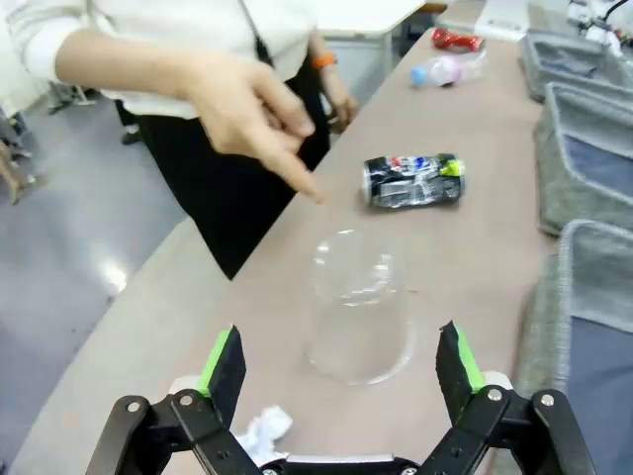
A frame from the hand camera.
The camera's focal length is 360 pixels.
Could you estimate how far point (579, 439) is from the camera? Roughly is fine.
7 cm
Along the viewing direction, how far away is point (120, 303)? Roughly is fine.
142 cm
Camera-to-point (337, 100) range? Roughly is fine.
70 cm
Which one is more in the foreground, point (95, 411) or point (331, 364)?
point (331, 364)
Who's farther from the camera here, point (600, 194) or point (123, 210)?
point (123, 210)
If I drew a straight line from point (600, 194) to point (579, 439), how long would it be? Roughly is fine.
30 cm
